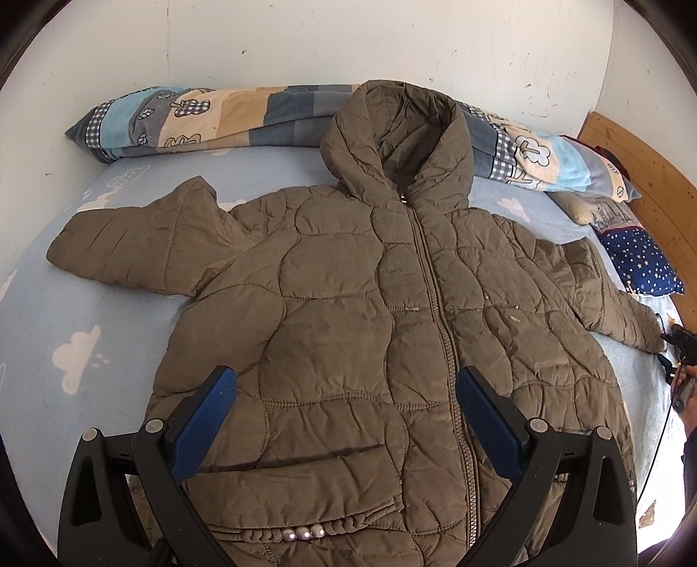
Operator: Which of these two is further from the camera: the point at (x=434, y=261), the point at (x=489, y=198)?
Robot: The point at (x=489, y=198).
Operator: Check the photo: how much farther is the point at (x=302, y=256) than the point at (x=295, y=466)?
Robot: Looks like 5.0 inches.
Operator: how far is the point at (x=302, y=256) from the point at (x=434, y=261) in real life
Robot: Somewhere around 5.8 inches.
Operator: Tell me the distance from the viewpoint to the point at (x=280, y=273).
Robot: 9.8 inches.
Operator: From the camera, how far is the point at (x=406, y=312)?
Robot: Roughly 9.3 inches from the viewpoint.
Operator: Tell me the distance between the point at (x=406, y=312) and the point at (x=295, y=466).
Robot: Close to 6.2 inches.
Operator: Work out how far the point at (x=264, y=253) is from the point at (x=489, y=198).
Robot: Around 20.0 inches, point to point.
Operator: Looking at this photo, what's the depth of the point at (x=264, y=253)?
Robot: I'd estimate 10.3 inches.
